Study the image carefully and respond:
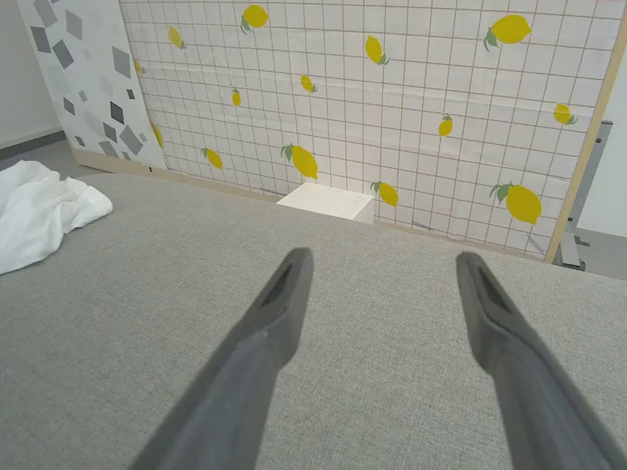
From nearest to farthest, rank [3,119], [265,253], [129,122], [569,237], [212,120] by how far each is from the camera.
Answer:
[265,253]
[569,237]
[212,120]
[129,122]
[3,119]

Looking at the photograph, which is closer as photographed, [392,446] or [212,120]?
[392,446]

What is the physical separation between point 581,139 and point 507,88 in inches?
7.27

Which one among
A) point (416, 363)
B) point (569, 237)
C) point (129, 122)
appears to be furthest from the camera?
point (129, 122)

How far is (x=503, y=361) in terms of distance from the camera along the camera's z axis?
0.232 feet

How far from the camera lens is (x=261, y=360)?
76mm

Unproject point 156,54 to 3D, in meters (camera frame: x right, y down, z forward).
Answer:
(-0.469, -0.548, 1.156)

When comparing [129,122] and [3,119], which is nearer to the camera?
[129,122]

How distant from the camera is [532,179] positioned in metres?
0.76

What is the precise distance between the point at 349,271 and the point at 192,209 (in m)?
0.24

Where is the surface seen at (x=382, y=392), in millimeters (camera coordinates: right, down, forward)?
(46, 104, 239)

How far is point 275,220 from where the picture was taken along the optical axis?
0.46 m

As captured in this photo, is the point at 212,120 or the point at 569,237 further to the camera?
the point at 212,120

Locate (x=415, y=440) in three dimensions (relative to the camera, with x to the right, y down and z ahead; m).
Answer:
(0.060, 0.122, 0.211)

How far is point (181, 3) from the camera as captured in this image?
1019 mm

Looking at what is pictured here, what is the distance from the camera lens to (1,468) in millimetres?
229

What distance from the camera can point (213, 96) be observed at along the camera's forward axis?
112.9 centimetres

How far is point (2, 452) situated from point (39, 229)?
236 mm

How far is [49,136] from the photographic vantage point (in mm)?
1967

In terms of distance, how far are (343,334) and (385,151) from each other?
719 mm

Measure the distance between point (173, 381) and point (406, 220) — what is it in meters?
0.82

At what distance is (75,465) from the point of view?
0.23 meters

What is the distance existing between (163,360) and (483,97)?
761 millimetres
